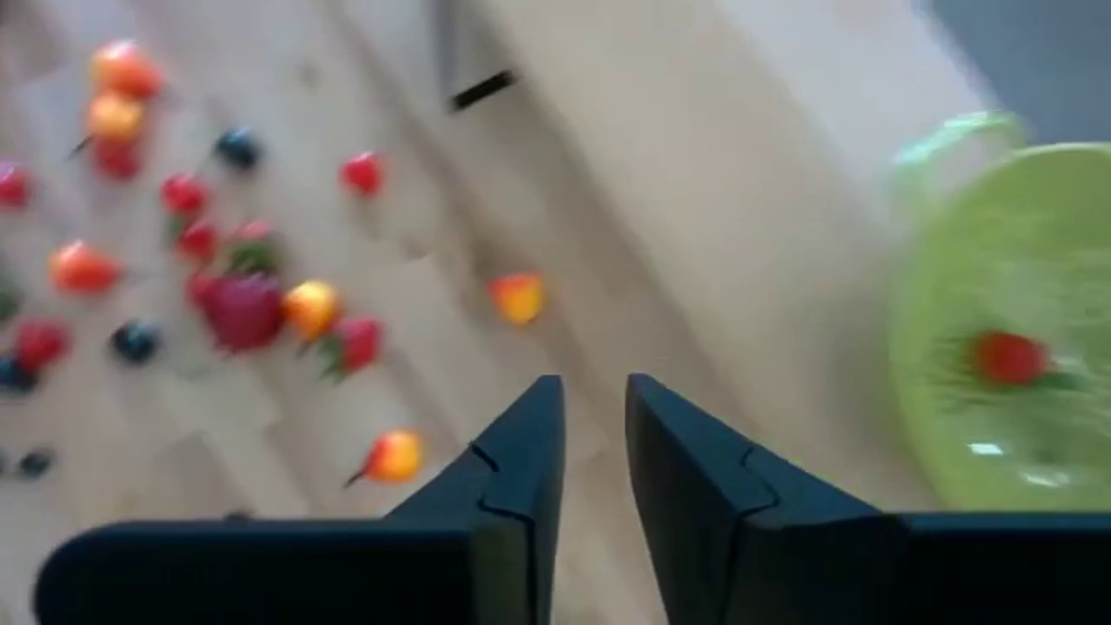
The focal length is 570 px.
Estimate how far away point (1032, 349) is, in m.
0.235
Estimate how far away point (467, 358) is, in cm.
37.6
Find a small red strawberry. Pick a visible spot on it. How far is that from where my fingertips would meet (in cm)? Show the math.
Where the fingertips would meet: at (606, 407), depth ≈ 10.9 cm
Small red strawberry: at (353, 341), depth ≈ 34.1 cm
Ahead = object depth - fingertip depth = 34.1 - 10.9 = 23.2 cm
Right of the fingertips ≈ -13.0 cm
Down from the fingertips ≈ 0.0 cm
Total distance = √(ahead² + right² + down²) = √(23.2² + (-13.0)² + 0.0²) = 26.6 cm
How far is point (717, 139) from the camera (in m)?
0.258
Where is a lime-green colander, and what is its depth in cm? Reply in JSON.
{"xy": [1009, 259], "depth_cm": 23.8}
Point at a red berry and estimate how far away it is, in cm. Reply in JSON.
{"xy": [183, 188], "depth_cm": 35.7}
